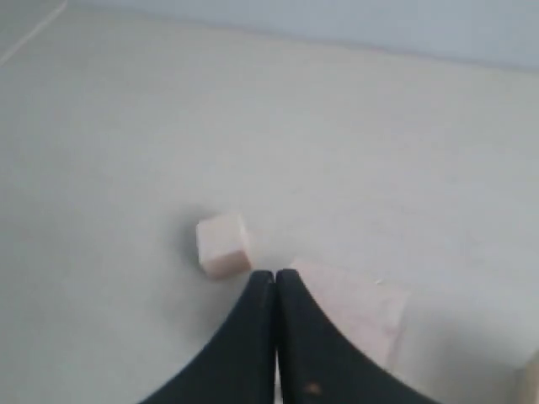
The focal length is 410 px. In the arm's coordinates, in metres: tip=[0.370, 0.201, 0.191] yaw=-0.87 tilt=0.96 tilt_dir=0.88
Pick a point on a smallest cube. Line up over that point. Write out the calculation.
Smallest cube: pixel (223, 244)
Going straight down, the gripper lands at: (339, 397)
Gap right in the image ≈ -0.086 m
Gap up in the image ≈ 0.116 m
Image right, in the arm's axes = (cos(yaw), sin(yaw)) = (cos(-0.87), sin(-0.87)) = (0.645, -0.764)
Image up, in the arm's axes = (-sin(yaw), cos(yaw)) = (0.764, 0.645)
Move = gap right · image right + gap up · image up = -0.086 · (0.645, -0.764) + 0.116 · (0.764, 0.645) = (0.033, 0.141) m
Target = tip + move = (0.370, 0.201) + (0.033, 0.141) = (0.403, 0.342) m
Length of the move = √(0.033² + 0.141²) = 0.145 m
Lined up already (within 0.02 m)? 0.145 ≥ 0.02, so no
